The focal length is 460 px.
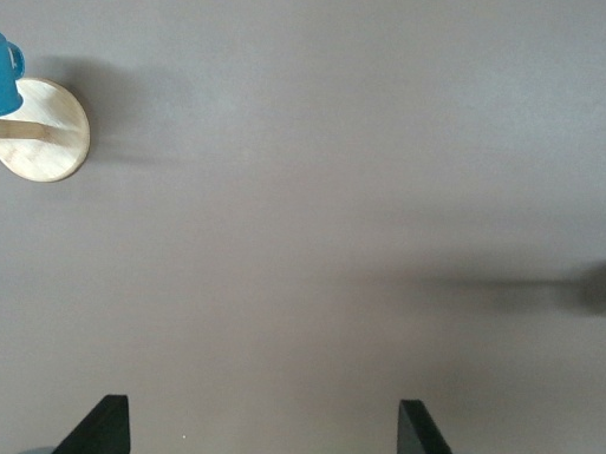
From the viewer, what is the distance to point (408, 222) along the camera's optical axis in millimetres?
621

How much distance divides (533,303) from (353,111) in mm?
366

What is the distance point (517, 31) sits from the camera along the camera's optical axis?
58.2cm

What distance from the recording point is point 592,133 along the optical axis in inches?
23.73

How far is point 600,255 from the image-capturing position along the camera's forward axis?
0.630m

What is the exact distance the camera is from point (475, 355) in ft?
2.142

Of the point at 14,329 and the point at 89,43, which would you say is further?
the point at 14,329

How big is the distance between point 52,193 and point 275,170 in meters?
0.304

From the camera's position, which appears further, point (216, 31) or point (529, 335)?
point (529, 335)

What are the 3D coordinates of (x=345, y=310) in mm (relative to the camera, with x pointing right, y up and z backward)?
(60, -118, -641)

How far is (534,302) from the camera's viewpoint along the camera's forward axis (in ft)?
2.101

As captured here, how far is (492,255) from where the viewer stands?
0.629m

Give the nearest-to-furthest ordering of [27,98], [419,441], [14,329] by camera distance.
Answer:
[419,441]
[27,98]
[14,329]

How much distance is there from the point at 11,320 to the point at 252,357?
35.2cm

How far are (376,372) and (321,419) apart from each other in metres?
0.110

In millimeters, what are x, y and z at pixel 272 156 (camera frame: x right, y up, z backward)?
(-40, 92, -605)

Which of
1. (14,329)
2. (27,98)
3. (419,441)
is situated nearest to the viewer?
(419,441)

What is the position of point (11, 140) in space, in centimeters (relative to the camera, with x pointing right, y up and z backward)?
(-37.7, 11.1, -58.6)

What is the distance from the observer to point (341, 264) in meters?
0.630

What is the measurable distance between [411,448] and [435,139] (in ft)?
1.714

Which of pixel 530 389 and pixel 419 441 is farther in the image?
pixel 530 389

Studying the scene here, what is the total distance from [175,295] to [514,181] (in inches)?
19.10

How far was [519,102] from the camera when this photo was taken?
0.596 meters
